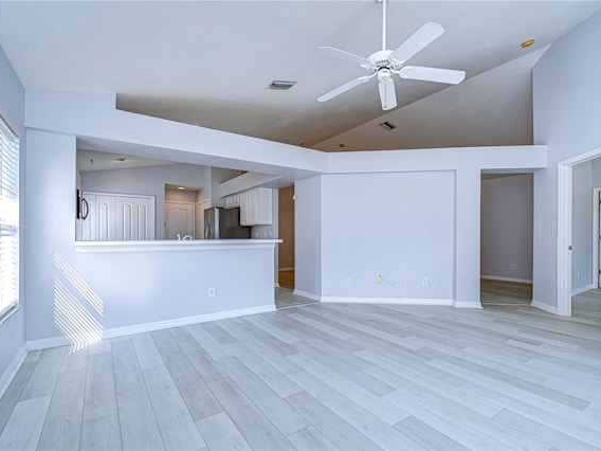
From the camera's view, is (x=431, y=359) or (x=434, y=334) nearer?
(x=431, y=359)

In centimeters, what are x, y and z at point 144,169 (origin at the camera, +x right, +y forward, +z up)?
(-332, 703, 119)

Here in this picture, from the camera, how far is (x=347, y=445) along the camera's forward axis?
1.65m

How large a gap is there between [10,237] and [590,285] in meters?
8.57

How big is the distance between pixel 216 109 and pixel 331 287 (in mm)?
3136

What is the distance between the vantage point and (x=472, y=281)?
15.1 ft

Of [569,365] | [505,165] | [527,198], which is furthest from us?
[527,198]

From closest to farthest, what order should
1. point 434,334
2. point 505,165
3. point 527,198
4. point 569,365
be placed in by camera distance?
point 569,365, point 434,334, point 505,165, point 527,198

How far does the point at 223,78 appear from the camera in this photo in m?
3.56

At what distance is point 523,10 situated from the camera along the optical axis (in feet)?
10.2

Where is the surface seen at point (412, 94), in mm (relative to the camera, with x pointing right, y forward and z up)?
(1823, 5163, 2127)

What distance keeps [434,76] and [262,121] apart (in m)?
3.24

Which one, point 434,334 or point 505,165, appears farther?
point 505,165

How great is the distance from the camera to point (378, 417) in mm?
1892

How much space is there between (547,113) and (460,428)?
4.62 m

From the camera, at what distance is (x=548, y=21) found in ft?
11.6

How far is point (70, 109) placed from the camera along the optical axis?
323 cm

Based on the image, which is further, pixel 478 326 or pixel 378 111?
pixel 378 111

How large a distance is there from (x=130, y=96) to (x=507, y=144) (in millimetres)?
6755

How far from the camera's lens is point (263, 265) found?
4582 millimetres

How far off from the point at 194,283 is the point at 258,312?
3.18 ft

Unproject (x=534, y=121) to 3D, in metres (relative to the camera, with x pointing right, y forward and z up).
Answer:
(3.58, 4.75, 1.59)

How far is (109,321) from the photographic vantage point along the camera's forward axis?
348 centimetres
